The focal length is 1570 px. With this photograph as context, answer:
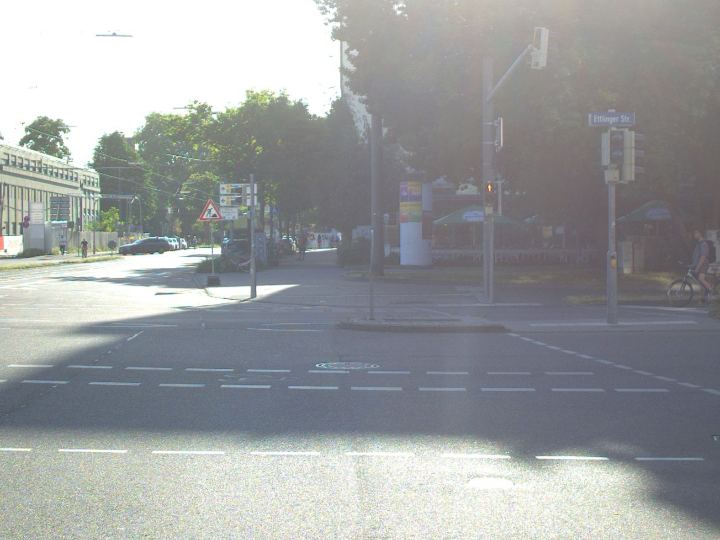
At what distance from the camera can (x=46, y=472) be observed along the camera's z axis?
1038 centimetres

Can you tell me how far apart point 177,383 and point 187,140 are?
63.1 meters

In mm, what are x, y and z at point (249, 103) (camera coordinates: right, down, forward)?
(-5608, -8354, 79274)

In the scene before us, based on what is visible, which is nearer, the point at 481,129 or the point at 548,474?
the point at 548,474

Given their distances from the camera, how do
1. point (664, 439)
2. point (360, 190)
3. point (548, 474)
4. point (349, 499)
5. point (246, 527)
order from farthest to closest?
1. point (360, 190)
2. point (664, 439)
3. point (548, 474)
4. point (349, 499)
5. point (246, 527)

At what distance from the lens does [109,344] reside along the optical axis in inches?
851

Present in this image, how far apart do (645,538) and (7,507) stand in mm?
3661

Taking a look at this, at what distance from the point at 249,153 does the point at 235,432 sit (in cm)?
6527

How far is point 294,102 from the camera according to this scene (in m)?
76.3

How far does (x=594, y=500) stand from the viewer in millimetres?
9761

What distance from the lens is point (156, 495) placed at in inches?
375

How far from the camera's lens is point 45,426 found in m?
12.9

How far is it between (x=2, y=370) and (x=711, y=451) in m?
8.75

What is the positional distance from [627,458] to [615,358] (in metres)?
8.52

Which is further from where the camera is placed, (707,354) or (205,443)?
(707,354)

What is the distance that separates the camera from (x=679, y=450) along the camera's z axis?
39.6ft

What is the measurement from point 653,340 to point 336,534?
49.0 feet

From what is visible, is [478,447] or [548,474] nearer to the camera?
[548,474]

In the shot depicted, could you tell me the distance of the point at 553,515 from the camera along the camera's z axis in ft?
30.1

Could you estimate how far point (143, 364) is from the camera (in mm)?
18962

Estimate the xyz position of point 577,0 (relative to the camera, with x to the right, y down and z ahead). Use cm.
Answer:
(636, -785, 4578)

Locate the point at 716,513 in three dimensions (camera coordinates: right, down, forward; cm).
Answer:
(213, 145, 936)

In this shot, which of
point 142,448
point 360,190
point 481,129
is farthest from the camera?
point 360,190
